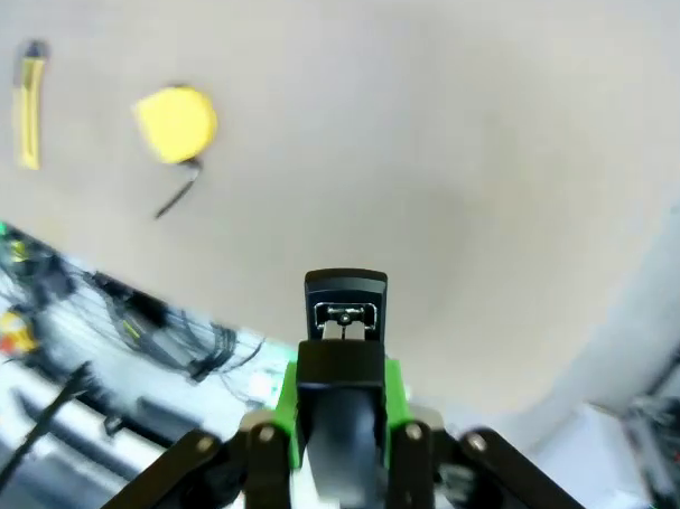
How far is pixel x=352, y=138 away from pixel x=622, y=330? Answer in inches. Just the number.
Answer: 61.9
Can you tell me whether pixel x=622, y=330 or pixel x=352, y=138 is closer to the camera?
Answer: pixel x=352, y=138
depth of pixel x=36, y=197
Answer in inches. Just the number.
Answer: 15.3
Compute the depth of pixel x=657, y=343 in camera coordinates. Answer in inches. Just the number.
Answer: 52.2
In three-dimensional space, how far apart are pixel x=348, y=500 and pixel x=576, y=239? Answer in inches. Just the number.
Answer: 11.1
